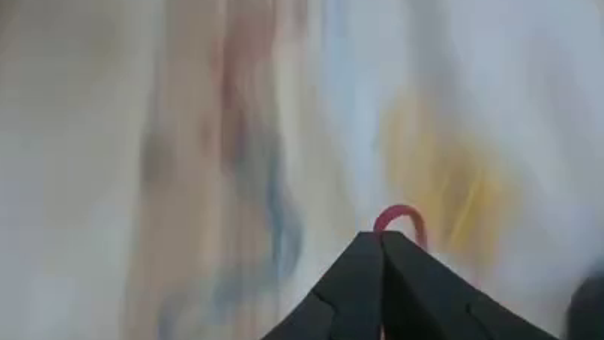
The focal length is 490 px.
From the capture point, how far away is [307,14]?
13.75 inches

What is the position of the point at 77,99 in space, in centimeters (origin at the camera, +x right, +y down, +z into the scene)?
(-13.1, -4.1, 29.2)

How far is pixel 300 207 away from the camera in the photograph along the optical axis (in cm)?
28.4

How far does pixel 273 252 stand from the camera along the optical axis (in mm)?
270

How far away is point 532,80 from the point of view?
14.00 inches

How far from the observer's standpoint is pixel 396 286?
0.084 metres

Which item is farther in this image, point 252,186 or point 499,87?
point 499,87

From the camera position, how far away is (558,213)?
307 mm

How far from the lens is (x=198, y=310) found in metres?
0.251

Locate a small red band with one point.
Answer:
(399,219)

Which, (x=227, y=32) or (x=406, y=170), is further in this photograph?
(x=227, y=32)

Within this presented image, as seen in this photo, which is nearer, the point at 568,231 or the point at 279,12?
the point at 568,231

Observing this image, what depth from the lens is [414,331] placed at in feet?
0.249

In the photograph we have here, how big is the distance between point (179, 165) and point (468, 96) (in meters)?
0.201

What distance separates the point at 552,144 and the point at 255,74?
0.211 metres

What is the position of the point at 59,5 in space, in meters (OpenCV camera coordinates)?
(-0.155, -0.105, 0.320)

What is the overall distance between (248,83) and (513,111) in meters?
0.187

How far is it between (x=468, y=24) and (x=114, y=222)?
288 millimetres
